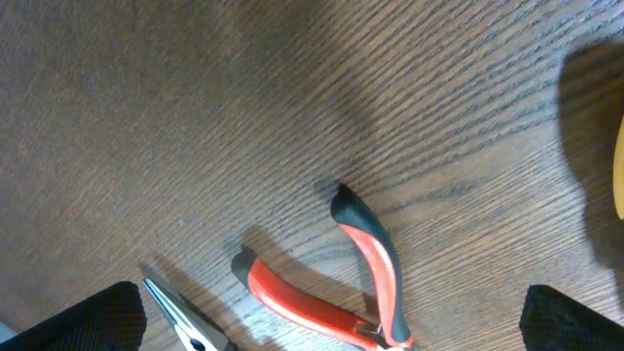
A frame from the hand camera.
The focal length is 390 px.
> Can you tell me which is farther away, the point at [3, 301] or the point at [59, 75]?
the point at [3, 301]
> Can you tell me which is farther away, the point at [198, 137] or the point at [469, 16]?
the point at [198, 137]
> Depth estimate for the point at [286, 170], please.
about 0.163m
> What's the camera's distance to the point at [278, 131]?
about 0.155m
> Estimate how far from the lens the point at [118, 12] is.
about 0.147m
